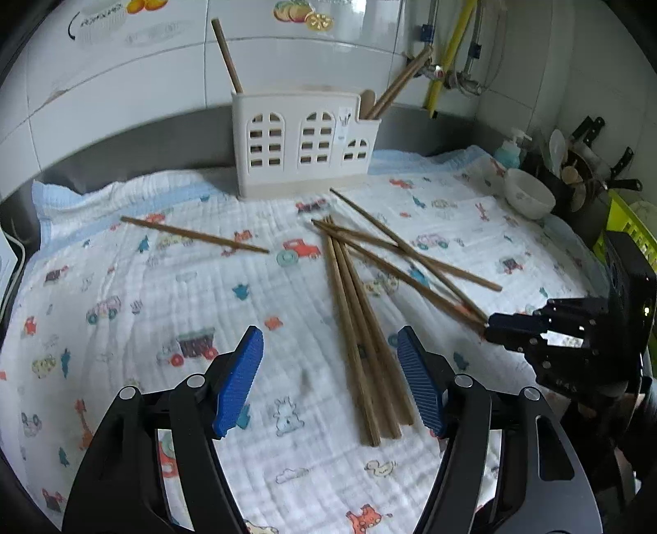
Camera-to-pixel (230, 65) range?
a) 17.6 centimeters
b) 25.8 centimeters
a
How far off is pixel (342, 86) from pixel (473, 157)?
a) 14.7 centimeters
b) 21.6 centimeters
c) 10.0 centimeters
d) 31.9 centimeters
d
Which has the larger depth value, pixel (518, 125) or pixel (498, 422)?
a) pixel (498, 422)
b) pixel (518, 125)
b
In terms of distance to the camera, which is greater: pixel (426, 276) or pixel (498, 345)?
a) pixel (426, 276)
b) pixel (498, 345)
a
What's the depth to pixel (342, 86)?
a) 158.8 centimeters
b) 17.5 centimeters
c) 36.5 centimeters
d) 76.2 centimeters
c
